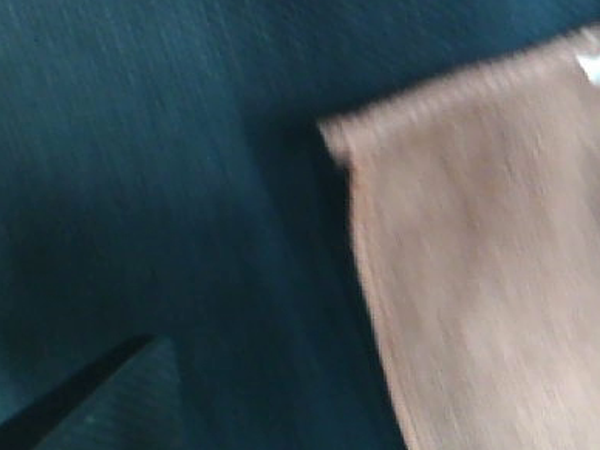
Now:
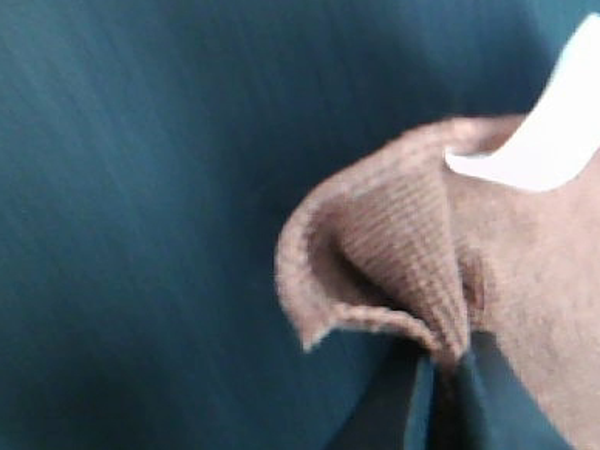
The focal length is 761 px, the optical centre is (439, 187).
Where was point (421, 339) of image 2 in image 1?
on the gripper
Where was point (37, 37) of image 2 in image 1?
out of view
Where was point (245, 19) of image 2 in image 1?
out of view
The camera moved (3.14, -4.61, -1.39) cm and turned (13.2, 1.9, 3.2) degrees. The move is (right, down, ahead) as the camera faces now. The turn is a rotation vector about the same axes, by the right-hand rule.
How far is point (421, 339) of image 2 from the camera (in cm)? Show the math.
In image 1: it moves with the camera, so can't triangulate
Depth ≈ 11.0 cm
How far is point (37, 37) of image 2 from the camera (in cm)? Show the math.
In image 1: out of view, so can't triangulate
Depth ≈ 15.3 cm
